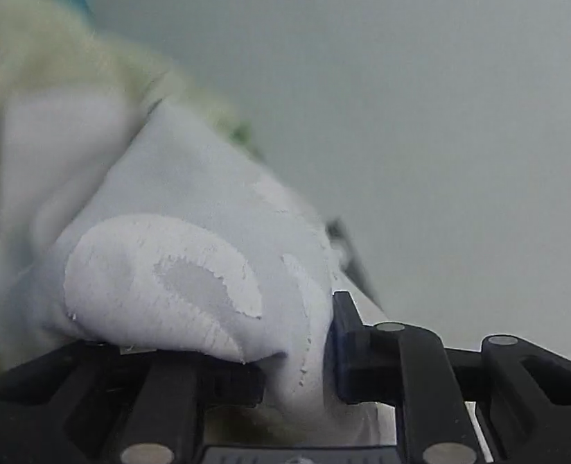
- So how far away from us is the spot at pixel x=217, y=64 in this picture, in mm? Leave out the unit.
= 759
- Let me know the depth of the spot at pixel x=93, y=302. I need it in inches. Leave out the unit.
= 3.6
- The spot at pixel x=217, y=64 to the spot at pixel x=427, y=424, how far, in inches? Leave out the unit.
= 29.7
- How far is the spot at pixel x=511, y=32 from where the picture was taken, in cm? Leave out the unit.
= 57.5
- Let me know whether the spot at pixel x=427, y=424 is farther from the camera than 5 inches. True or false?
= false
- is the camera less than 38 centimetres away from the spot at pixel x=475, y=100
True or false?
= false
